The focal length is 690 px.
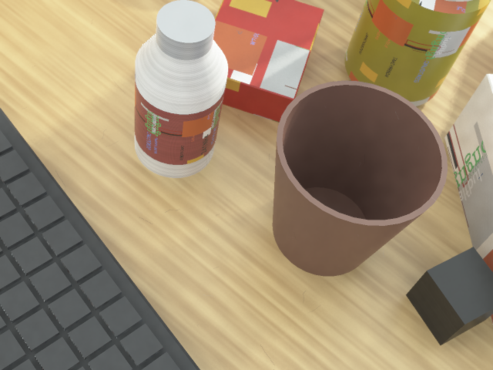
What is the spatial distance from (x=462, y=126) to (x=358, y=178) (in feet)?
0.28

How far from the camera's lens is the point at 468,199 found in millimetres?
441

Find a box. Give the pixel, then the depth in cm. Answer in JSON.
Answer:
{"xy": [265, 52], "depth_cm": 46.0}

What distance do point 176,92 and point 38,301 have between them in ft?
0.43

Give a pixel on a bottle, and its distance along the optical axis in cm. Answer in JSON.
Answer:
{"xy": [179, 91], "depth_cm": 36.4}

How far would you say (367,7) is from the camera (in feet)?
1.47

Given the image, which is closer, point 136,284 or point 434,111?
point 136,284

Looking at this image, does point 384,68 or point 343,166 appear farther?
point 384,68

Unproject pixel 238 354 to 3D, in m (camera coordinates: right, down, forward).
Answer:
(-0.004, 0.093, 0.377)

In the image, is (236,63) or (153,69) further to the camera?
(236,63)

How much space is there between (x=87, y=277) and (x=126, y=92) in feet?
0.47

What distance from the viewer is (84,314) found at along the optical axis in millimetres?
359

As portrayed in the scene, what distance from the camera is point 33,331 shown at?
1.152 ft

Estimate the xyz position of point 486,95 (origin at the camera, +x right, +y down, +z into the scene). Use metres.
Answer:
(0.147, -0.055, 0.422)

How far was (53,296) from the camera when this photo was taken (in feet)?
1.19

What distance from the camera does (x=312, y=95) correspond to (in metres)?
0.37

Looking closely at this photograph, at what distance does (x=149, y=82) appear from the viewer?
0.37m

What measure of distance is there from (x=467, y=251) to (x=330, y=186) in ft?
0.31

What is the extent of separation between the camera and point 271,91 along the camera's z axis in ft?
1.45
